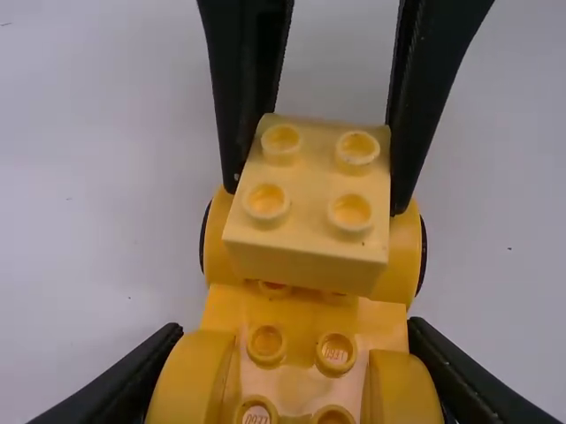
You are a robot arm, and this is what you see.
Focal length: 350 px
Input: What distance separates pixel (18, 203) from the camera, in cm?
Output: 13.1 cm
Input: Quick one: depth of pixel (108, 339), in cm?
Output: 10.2 cm
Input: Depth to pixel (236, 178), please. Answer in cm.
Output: 8.2 cm
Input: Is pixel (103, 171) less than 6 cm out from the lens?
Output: no
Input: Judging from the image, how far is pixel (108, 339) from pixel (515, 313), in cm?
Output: 12.4 cm
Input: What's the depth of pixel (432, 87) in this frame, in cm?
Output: 6.7 cm
